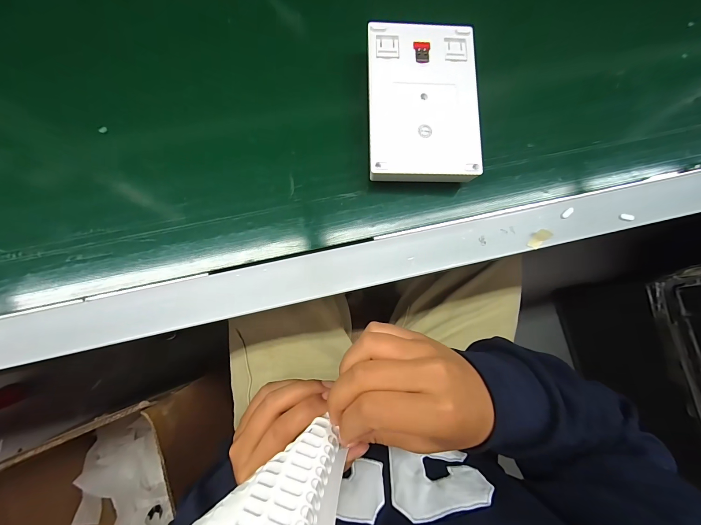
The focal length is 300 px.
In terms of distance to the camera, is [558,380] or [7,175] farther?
[7,175]

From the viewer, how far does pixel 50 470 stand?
75.6 centimetres

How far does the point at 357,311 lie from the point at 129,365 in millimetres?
892

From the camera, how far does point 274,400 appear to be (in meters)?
0.200

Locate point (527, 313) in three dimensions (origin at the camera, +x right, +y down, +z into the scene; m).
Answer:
(0.713, 0.205, 1.195)

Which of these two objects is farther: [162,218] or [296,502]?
[162,218]

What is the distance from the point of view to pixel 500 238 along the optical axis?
0.904 feet

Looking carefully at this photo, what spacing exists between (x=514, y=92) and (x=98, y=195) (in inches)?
48.07

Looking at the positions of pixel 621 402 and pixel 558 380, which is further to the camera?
pixel 621 402

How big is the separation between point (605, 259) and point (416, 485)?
4.199 feet

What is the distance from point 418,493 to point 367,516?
0.154 ft

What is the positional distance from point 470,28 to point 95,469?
1.312m

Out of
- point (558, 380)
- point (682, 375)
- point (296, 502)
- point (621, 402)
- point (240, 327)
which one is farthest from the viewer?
point (682, 375)

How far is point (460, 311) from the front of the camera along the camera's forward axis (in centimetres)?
46.6

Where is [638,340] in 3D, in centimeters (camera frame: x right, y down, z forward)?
(100.1, 27.0, 103.0)

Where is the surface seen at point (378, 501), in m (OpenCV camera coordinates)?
(0.022, 0.185, 0.229)

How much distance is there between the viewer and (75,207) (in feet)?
3.122

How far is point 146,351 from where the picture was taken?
41.58 inches

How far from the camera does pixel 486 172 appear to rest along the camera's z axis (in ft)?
0.932

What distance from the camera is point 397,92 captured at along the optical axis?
0.867ft

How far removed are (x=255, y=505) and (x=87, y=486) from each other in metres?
1.098

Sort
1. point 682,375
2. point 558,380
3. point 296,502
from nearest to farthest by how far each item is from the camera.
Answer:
point 296,502
point 558,380
point 682,375

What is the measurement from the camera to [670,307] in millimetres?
740
